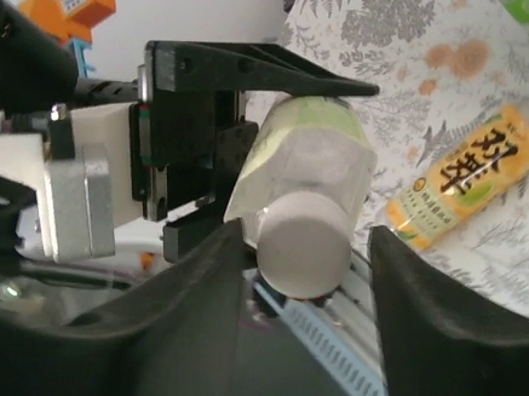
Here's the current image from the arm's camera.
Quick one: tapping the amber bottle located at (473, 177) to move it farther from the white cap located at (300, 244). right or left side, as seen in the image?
left
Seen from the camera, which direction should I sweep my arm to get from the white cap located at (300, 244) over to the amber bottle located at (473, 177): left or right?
right
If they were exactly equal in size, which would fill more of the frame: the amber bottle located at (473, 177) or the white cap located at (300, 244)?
the white cap
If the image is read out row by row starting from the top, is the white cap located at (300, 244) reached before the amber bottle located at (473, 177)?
no
